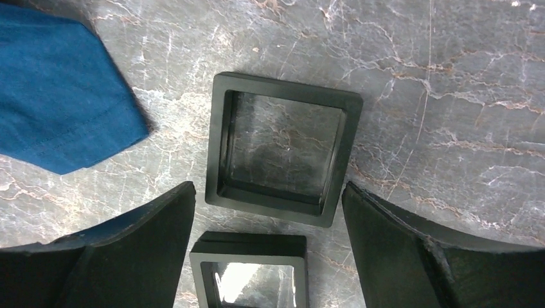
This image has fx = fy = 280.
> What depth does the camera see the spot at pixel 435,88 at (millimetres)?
133 mm.
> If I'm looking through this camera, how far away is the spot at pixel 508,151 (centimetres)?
14 cm.
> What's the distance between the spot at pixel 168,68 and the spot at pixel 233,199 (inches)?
3 in.
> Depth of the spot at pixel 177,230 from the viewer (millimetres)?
121 mm.
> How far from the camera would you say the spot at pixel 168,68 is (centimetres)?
15 cm.
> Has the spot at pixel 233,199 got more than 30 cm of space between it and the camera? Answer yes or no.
No.
